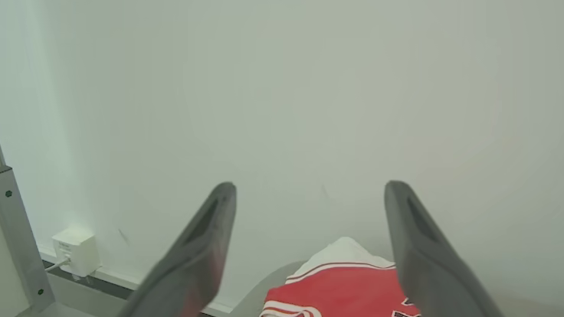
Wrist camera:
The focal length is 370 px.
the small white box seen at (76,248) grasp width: 10 cm
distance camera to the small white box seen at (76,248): 85 cm
